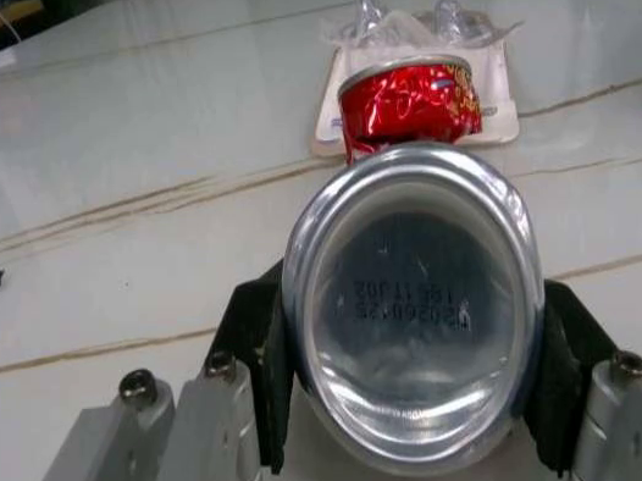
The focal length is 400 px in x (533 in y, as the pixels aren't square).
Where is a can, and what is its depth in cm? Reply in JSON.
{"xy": [414, 299], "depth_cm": 10.6}
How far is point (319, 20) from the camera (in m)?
0.41
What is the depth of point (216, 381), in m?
0.08
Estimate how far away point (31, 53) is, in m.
0.58
